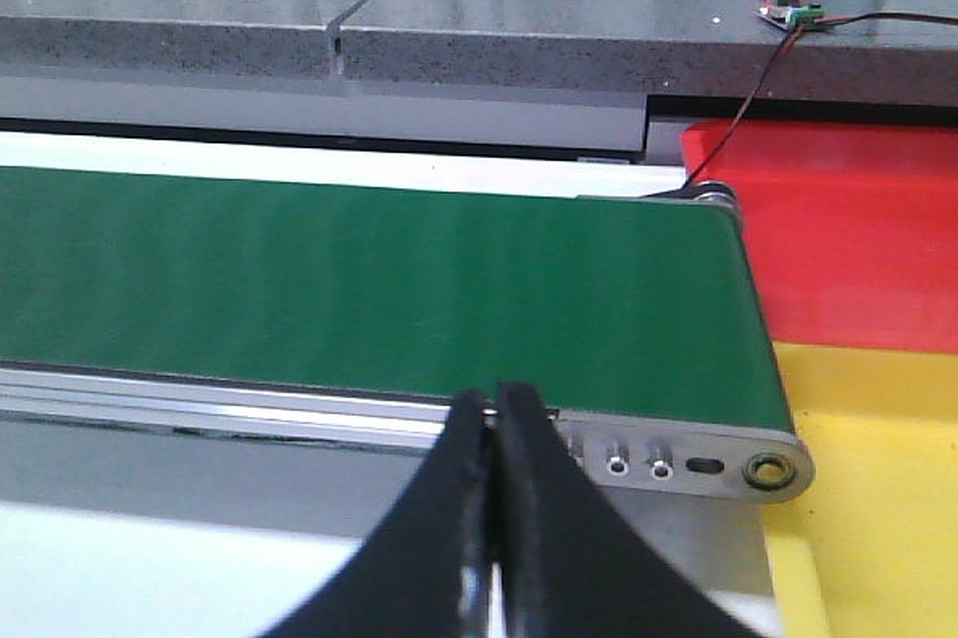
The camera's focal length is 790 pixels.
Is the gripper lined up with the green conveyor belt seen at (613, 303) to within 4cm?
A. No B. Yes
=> A
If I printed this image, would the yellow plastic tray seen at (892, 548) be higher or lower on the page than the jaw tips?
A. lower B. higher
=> A
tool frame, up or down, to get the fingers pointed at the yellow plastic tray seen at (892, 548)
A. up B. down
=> B
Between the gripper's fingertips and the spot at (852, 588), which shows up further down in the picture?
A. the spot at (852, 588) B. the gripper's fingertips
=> A
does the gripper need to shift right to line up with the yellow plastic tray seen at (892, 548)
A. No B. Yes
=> B
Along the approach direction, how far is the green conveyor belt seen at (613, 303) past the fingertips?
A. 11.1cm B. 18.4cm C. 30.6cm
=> B
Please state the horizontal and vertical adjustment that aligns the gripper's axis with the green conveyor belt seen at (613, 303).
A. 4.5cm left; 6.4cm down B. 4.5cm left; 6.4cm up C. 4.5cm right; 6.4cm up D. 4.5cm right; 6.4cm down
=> D
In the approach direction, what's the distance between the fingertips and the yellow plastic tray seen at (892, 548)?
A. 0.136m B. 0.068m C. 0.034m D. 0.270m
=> A
